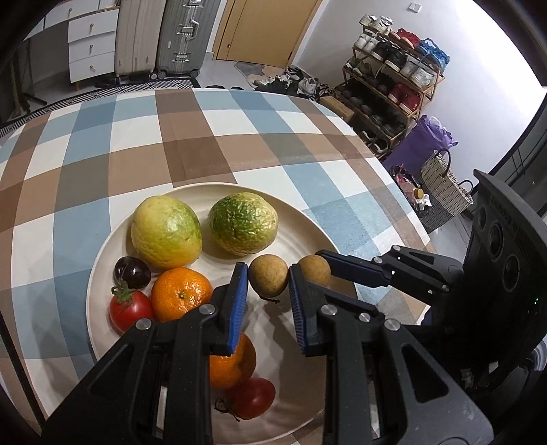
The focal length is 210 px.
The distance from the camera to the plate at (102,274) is 10 cm.
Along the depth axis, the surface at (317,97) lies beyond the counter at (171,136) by 138 cm.
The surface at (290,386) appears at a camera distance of 12 cm.
